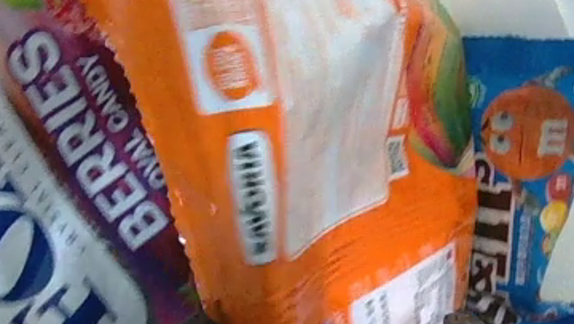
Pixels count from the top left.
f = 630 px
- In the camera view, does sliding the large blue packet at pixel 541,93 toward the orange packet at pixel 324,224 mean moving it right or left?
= left
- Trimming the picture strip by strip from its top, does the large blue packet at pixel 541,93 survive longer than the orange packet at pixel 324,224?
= no
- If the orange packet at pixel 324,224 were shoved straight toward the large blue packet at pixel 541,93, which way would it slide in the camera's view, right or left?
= right
